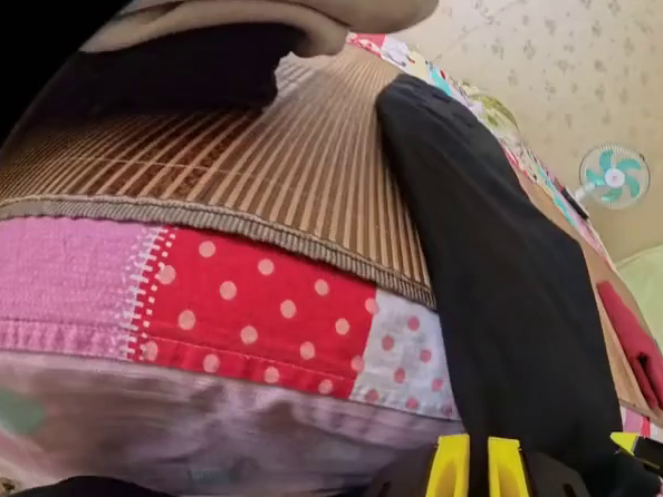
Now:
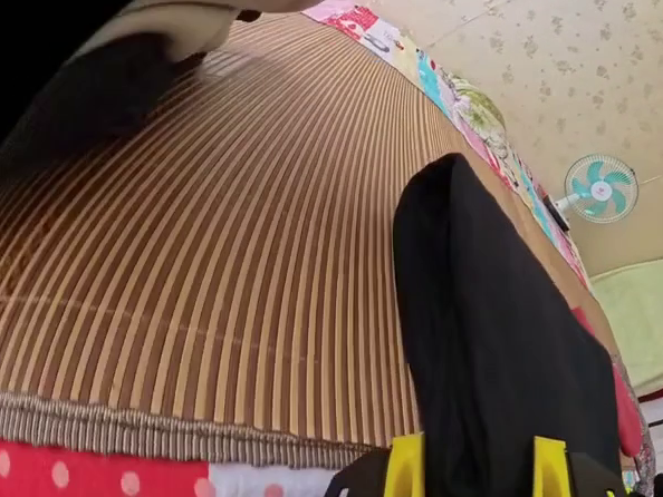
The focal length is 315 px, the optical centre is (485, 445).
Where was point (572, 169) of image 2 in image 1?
[584, 160]
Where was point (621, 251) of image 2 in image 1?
[641, 235]
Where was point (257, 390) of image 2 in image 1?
[397, 244]
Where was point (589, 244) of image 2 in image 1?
[611, 230]
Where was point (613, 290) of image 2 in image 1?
[638, 273]
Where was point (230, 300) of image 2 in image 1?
[372, 200]
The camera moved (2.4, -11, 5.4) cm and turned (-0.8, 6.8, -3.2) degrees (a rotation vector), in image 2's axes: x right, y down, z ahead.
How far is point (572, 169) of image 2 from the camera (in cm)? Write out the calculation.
In image 1: (584, 160)
Lens distortion: too large to triangulate
Estimated depth ≈ 112.7 cm
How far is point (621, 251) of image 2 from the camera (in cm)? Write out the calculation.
In image 1: (641, 235)
Lens distortion: too large to triangulate
Estimated depth ≈ 181.8 cm
